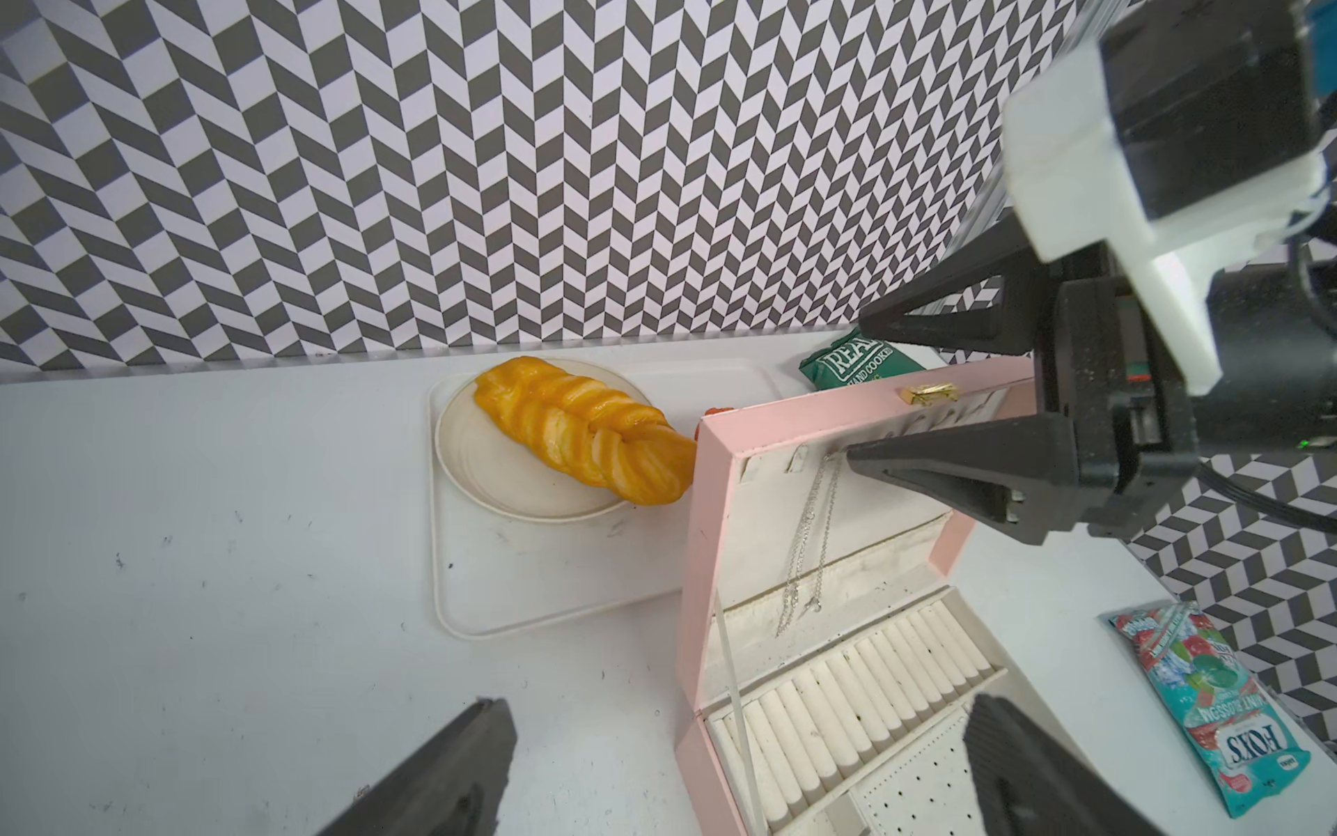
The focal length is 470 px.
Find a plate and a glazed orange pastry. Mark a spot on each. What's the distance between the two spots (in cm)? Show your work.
Plate: at (489, 465), depth ≈ 42.5 cm
Glazed orange pastry: at (596, 437), depth ≈ 40.3 cm
Gap across the image ≈ 10.5 cm
Depth gap = 42.5 - 40.3 = 2.2 cm
Total distance = √(gap across the image² + depth gap²) = √(10.5² + 2.2²) = 10.7 cm
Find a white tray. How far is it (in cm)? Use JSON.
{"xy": [517, 576], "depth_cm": 36.7}
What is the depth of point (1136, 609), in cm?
50.6
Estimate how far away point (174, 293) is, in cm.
41.1
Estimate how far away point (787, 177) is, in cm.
57.1
